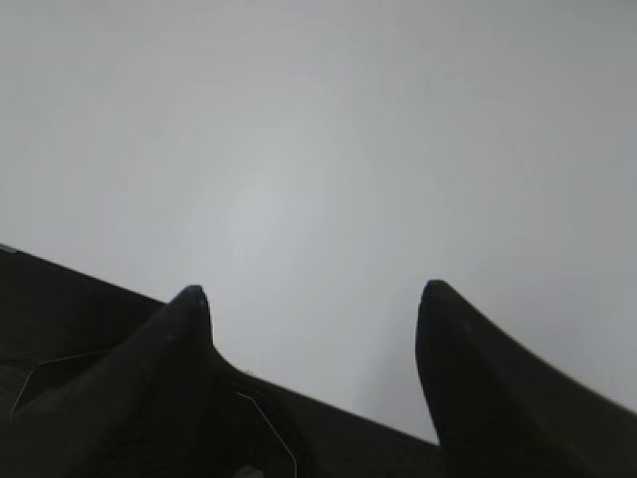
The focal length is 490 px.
Measured from the camera, the farther of point (229,237) and point (295,432) is point (295,432).
Looking through the camera, point (330,84) is about 0.360 metres away.
In camera coordinates, point (268,228) has a depth of 0.332 metres.
Measured point to point, point (229,237) and point (471,229) are 0.163 metres apart.
The distance from the camera to point (121,121) comes out to 0.357 metres.
From the viewpoint of this photo, point (471,229) is 0.328 metres away.
From where the picture was taken, point (390,174) is about 0.340 metres away.
